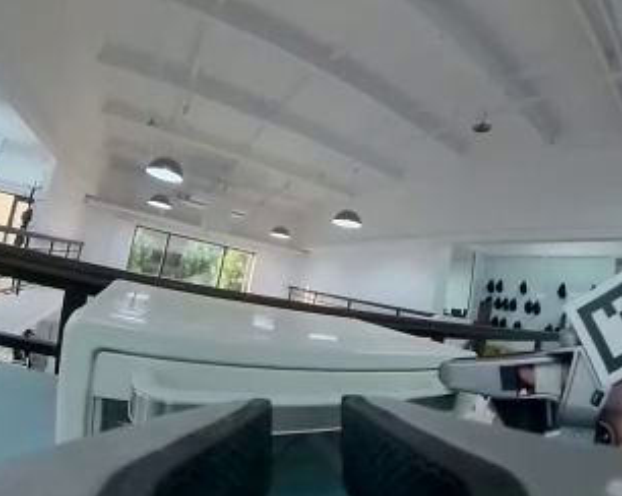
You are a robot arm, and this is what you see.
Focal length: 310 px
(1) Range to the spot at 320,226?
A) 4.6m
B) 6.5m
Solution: B
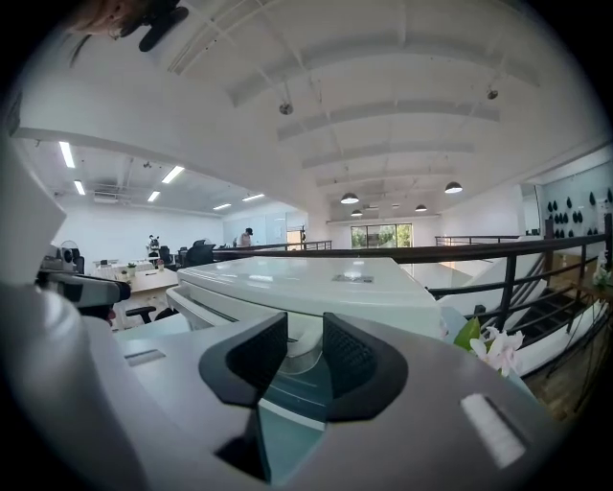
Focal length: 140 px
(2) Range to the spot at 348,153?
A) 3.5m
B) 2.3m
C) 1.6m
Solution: A
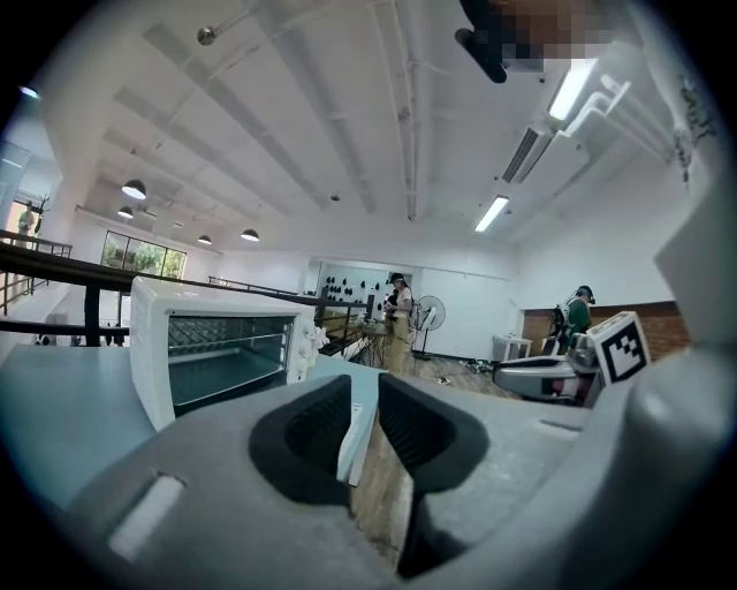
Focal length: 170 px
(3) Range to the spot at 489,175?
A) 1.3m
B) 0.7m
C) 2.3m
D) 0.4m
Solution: C
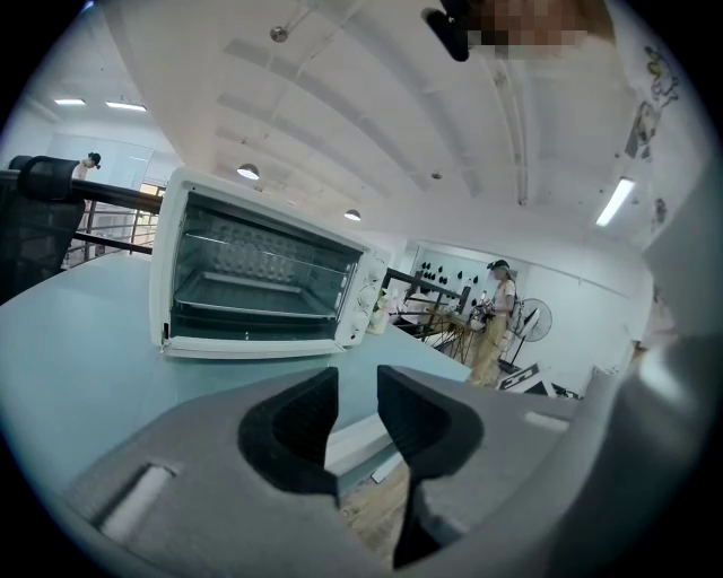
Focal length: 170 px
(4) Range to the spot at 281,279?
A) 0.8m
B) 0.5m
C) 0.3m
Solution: B
